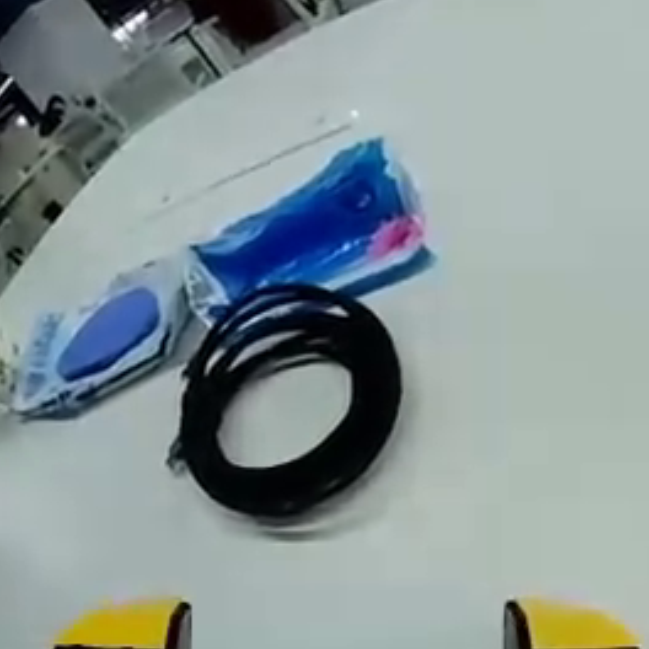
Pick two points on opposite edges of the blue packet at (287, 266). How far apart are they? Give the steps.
True span ≈ 13.3 cm
Edge pixels: (207, 319), (412, 187)
Span in pixels = sqrt((412 - 207)^2 + (319 - 187)^2) = 244 px
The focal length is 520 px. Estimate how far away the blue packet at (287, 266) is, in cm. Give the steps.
Depth = focal length * true span / span in pixels = 520 * 13.3 / 244 = 28.3 cm
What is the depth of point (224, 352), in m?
0.248
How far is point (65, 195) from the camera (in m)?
3.811
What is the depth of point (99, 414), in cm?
31.5
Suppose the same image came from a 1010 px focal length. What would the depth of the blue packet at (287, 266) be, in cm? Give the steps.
Depth = focal length * true span / span in pixels = 1010 * 13.3 / 244 = 55.1 cm
